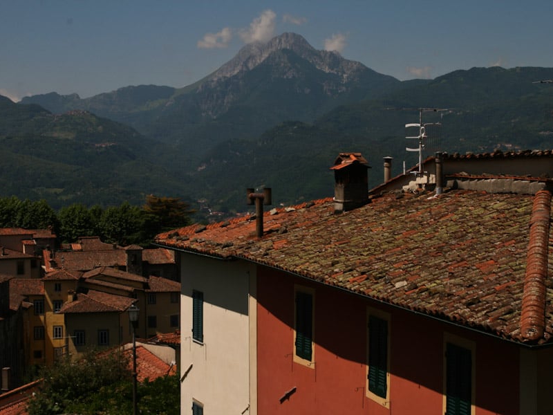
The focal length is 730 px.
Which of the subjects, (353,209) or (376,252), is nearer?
(376,252)

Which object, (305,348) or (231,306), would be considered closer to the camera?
(305,348)

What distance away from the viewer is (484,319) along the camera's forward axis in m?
7.73

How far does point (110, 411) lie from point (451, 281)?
1475cm

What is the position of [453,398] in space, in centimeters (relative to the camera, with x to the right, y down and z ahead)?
(222, 240, 916)

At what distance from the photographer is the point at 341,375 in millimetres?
11786

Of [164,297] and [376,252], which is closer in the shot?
[376,252]

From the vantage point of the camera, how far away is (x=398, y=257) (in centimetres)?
1093

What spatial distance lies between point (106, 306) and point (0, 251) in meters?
25.7

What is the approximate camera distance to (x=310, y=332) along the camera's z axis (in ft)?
41.7

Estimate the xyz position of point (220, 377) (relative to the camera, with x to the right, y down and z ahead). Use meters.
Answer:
(-1.23, 3.72, 15.98)

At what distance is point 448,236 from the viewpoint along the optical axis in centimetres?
1128

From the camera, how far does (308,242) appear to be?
43.7 feet

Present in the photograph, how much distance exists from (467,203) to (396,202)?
7.27 feet

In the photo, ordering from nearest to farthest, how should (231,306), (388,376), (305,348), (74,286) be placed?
(388,376) → (305,348) → (231,306) → (74,286)

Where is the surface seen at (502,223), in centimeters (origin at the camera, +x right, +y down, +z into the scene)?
(344, 24, 1108)

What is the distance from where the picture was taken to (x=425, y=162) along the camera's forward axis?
1656cm

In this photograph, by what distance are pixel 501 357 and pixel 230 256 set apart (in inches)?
267

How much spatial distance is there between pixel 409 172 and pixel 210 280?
5.26 m

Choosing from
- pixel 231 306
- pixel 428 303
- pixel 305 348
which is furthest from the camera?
pixel 231 306

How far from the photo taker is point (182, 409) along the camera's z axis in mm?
18309

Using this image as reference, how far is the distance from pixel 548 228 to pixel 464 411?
281 cm

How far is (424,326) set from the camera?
9830 millimetres
